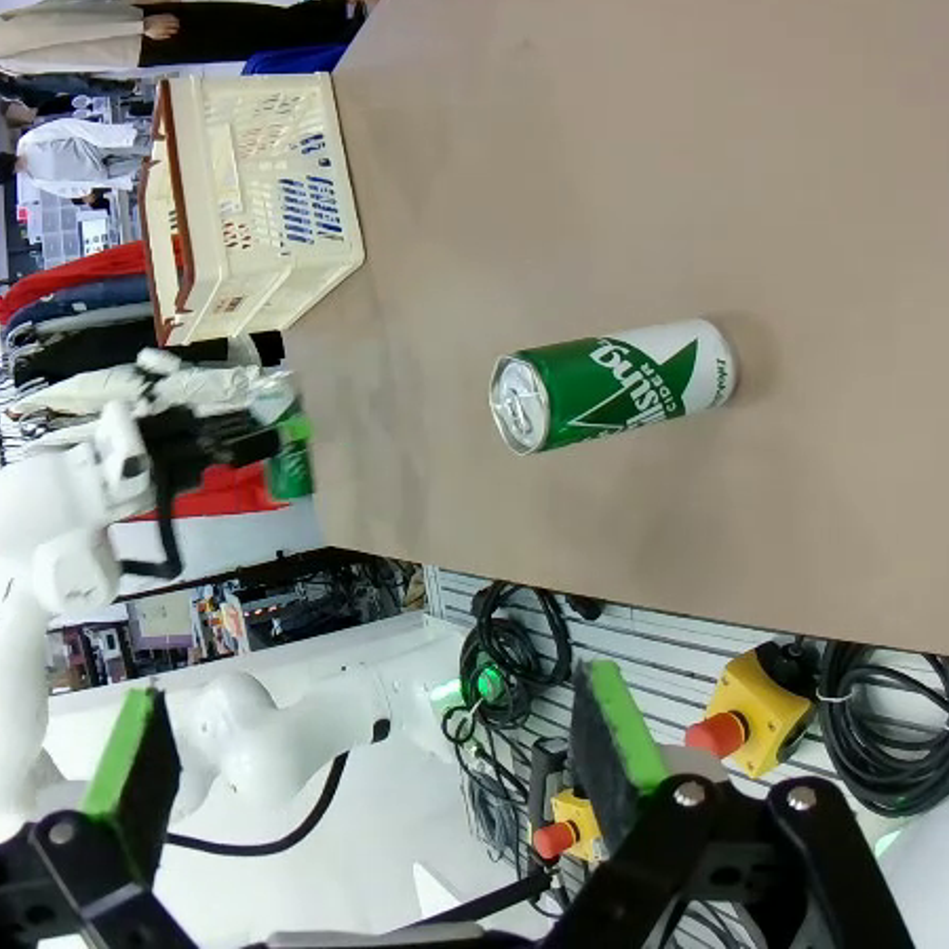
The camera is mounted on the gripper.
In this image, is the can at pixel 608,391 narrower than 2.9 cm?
nope

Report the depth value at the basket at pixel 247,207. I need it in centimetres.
79.9

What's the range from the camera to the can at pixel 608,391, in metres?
0.355

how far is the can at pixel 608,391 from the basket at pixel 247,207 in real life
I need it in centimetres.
57.0

